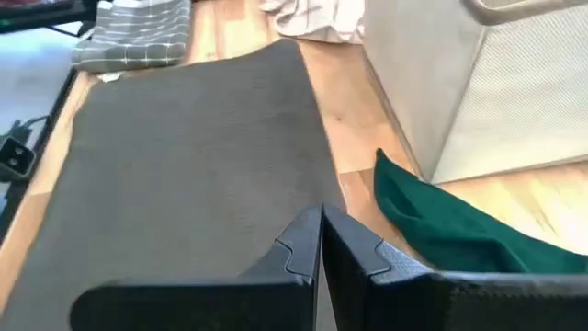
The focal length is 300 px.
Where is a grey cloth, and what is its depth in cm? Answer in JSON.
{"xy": [141, 33], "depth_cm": 55.4}
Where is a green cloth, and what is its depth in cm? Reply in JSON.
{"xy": [460, 238], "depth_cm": 26.4}
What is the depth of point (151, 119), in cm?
44.3
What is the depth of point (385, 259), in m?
0.064
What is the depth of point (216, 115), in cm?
43.7
